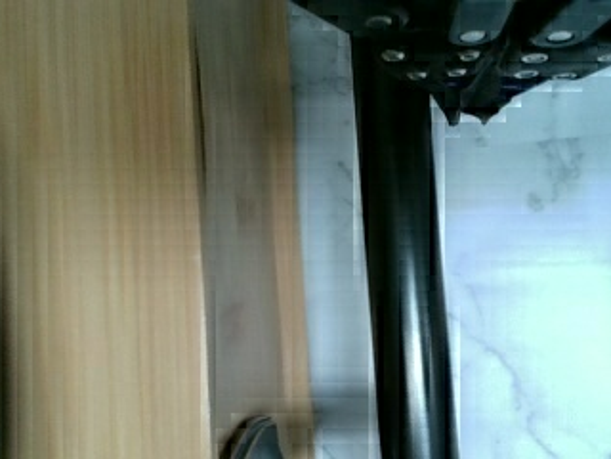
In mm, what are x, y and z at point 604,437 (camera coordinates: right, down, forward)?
(104, 72, 201)

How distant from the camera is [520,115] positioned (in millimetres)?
210

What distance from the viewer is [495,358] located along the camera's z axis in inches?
8.21

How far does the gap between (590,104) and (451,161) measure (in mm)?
53

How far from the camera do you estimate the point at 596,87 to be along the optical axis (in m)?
0.205

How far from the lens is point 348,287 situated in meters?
0.222

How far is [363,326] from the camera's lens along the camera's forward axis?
22.1cm

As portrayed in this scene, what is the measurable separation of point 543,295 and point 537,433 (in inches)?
1.92

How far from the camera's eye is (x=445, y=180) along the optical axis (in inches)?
8.44

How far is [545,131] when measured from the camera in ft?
0.683

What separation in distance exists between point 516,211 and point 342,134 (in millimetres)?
70

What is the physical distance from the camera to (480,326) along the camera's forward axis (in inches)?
8.27

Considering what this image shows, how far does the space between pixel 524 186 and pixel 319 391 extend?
0.351 ft

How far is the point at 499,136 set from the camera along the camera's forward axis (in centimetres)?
21.1

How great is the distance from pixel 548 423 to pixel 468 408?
28mm

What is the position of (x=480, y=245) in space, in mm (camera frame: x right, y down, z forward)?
(63, 6, 211)

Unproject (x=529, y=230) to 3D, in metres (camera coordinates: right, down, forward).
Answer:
(0.081, 0.000, 0.208)

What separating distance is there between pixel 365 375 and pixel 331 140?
0.294 ft
